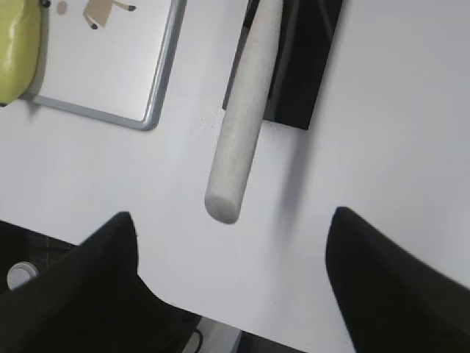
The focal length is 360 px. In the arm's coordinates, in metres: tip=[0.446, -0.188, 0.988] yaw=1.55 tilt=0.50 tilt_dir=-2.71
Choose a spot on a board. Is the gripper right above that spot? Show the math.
Board: at (158, 81)
Spot straight below the gripper: (281, 194)
Offset right in the image ≈ -0.109 m
Offset up in the image ≈ 0.103 m
Image right, in the arm's axes = (cos(yaw), sin(yaw)) = (cos(1.55), sin(1.55)) = (0.021, 1.000)
Image up, in the arm's axes = (-sin(yaw), cos(yaw)) = (-1.000, 0.021)
Move = offset right × image right + offset up × image up = -0.109 × (0.021, 1.000) + 0.103 × (-1.000, 0.021) = (-0.105, -0.107) m
Goal = tip + move = (0.446, -0.188) + (-0.105, -0.107) = (0.341, -0.295) m
Distance to move = √((-0.105)² + (-0.107)²) = 0.150 m
Lined up (within 0.02 m)? 0.150 ≥ 0.02, so no
